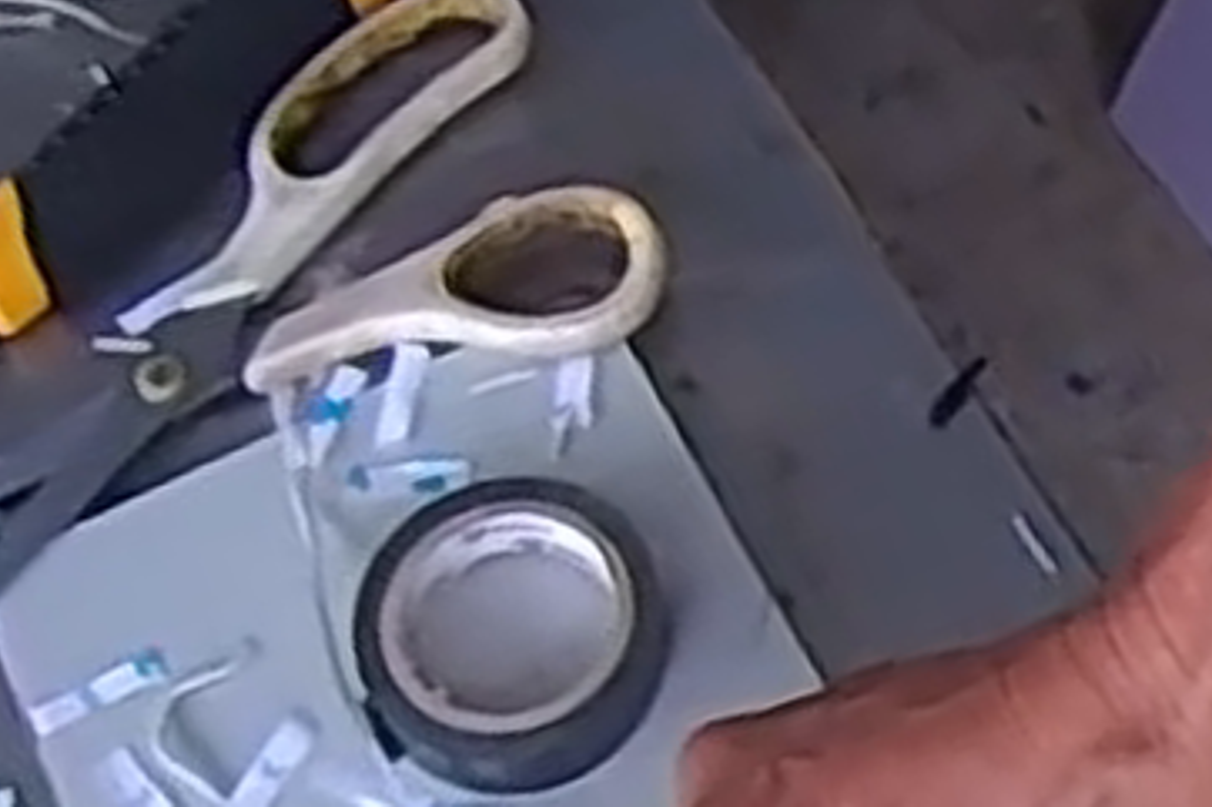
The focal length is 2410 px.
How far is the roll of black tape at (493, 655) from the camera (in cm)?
47.3
